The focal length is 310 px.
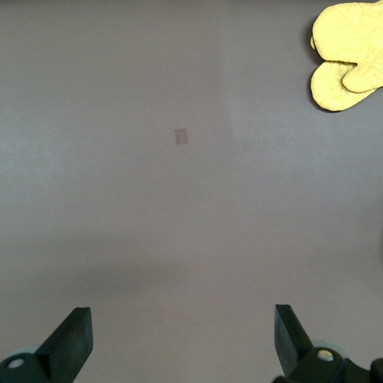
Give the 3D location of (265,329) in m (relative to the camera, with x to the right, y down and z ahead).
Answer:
(0.152, 0.285, 0.625)

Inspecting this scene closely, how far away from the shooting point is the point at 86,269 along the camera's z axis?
0.631 meters

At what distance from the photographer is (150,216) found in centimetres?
62.1

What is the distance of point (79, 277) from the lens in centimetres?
63.2

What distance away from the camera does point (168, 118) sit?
2.009 feet

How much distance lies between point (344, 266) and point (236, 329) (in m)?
0.256

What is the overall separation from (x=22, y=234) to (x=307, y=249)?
0.576m

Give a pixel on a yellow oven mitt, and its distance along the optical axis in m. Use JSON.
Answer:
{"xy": [370, 51], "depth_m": 0.569}

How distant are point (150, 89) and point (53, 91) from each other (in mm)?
190

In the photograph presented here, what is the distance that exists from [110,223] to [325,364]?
0.567 meters

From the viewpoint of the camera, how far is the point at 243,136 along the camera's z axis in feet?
1.998

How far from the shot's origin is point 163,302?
62.9 cm

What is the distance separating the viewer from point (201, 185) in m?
0.615

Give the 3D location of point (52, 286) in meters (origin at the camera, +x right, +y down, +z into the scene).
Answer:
(-0.283, 0.192, 0.635)

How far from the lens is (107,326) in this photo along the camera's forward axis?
24.99 inches
